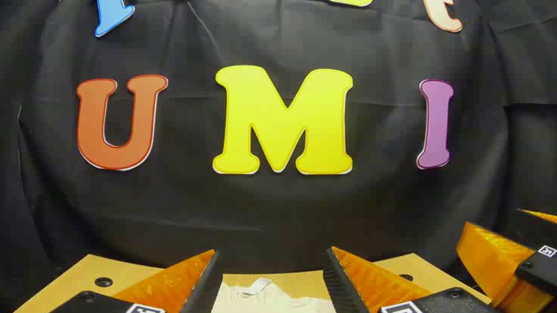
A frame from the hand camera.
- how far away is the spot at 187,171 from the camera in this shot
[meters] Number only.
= 0.580
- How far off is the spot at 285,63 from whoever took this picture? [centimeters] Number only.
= 57.8
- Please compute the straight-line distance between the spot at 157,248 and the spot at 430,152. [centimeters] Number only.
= 84.4
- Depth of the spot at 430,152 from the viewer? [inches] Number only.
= 24.0
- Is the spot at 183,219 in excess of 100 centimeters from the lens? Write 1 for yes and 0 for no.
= 0
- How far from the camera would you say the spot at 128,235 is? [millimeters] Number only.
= 582
